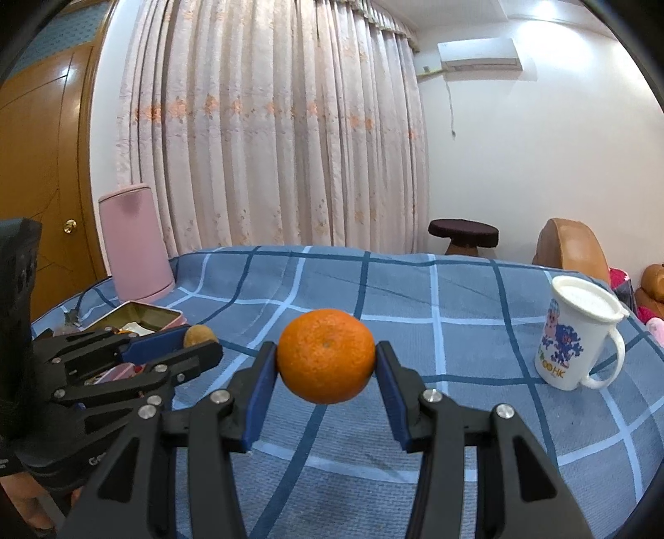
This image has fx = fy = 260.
Operator: Quick one: depth of the brownish fruit at <200, 335>? Round it.
Robot: The brownish fruit at <200, 335> sits about 6 inches away.
Operator: How far off is the spot at <530, 225> from whoever took this picture? Round it.
Robot: It's about 66 inches away.
Operator: If I'm looking through this camera, how far away is the spot at <462, 196>? Round it.
Robot: Depth: 82 inches.
Operator: Let me know how far beyond the spot at <338, 372> the spot at <196, 293> sits along the viewing direction. Round it.
Robot: 13 inches behind.
Operator: closer one? the spot at <443, 256> / the spot at <199, 178>
Robot: It's the spot at <443, 256>.
